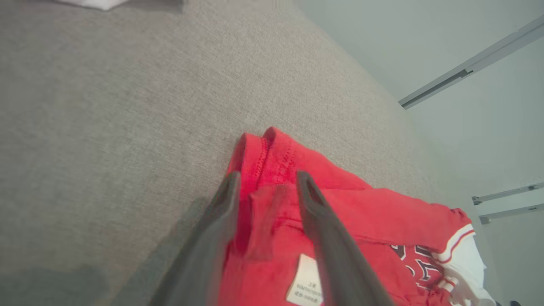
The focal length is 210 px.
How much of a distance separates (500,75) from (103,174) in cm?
105.6

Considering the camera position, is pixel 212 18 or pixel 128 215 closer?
pixel 128 215

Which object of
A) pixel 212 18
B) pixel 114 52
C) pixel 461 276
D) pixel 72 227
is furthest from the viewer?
pixel 461 276

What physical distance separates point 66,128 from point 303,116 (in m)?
0.17

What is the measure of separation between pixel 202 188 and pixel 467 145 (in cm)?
124.1

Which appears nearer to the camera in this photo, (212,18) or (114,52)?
(114,52)

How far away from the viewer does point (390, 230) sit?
0.19 meters

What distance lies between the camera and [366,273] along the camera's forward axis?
6.0cm

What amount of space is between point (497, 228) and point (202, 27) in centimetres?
171.5

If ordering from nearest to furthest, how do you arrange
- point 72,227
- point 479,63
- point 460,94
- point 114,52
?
point 72,227, point 114,52, point 479,63, point 460,94

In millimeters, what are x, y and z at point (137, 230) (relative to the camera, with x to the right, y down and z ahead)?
(-71, 35, 109)

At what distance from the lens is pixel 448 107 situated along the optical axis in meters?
0.79

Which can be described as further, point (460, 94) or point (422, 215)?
point (460, 94)

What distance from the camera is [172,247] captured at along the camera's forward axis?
115 mm

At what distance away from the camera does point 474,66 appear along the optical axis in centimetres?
64.8

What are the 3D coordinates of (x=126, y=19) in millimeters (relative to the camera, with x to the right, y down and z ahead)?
(-100, -100, 138)

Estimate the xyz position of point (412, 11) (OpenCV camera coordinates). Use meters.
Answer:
(0.398, -0.431, 0.563)

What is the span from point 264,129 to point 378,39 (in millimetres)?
687

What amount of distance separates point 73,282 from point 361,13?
788 mm

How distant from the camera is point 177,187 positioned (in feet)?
0.41

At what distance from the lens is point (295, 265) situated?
0.14 m

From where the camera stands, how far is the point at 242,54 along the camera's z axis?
0.620 ft

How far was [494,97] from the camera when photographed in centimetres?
71.7
